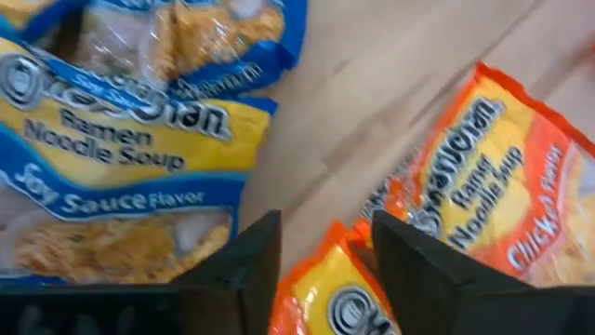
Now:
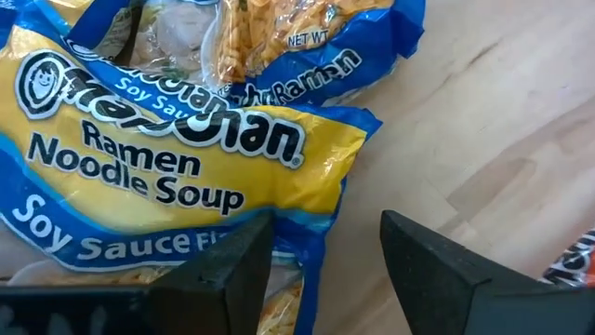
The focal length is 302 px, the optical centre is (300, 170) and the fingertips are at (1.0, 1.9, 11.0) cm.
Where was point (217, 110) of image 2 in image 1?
[157, 99]
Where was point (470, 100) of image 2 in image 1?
[336, 95]
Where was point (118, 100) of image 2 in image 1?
[82, 92]
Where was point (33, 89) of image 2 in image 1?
[13, 85]
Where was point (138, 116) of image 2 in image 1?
[100, 104]
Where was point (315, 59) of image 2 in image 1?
[230, 67]
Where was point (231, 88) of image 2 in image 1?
[167, 83]
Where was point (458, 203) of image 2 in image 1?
[328, 162]
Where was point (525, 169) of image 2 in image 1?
[366, 139]
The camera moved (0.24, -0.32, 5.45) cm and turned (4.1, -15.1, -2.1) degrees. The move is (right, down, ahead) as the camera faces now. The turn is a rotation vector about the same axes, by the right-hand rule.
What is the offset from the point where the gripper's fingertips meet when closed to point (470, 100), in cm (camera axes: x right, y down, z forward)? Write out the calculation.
In image 1: (336, 95)
Lens distortion: small
With the camera's turn undone = (336, 95) rotated by (-4.1, 15.1, 2.1) degrees = (423, 116)
Shift in x = 423 - 470 = -47 px
Pixels from centre = 423 - 300 = 123 px
Depth = (focal length · move right - pixels from centre · move ahead) / shift = (302 · 0.24 - 123 · 5.45) / (-47) = (72.48 - 670.35) / (-47) = -597.87 / (-47) = 12.7 cm
Right of the camera ≈ 7.3 cm
Down from the camera ≈ -3.0 cm
Offset = (right, down, depth) - fingertips = (7.3, -3.0, 12.7) - (1.0, 1.9, 11.0) = (6.3, -4.9, 1.7) cm
If I closed now, would that point be between the fingertips? no
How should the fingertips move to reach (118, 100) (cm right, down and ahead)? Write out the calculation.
In image 1: (82, 92)
Lens distortion: small
With the camera's turn undone = (82, 92) rotated by (-4.1, 15.1, 2.1) degrees = (190, 118)
Shift in x = 190 - 118 = 72 px
Pixels from centre = 190 - 300 = -110 px
Depth = (focal length · move right - pixels from centre · move ahead) / shift = (302 · 0.24 - (-110) · 5.45) / 72 = (72.48 - (-599.5)) / 72 = 671.98 / 72 = 9.3 cm
Right of the camera = (x - centre x) · depth / focal length = (118 - 300) · 9.3 / 302 = -5.6 cm
Down from the camera = (y - centre y) · depth / focal length = (100 - 170) · 9.3 / 302 = -2.2 cm
Offset = (right, down, depth) - fingertips = (-5.6, -2.2, 9.3) - (1.0, 1.9, 11.0) = (-6.6, -4.1, -1.7) cm
If I closed now, would that point be between the fingertips? no
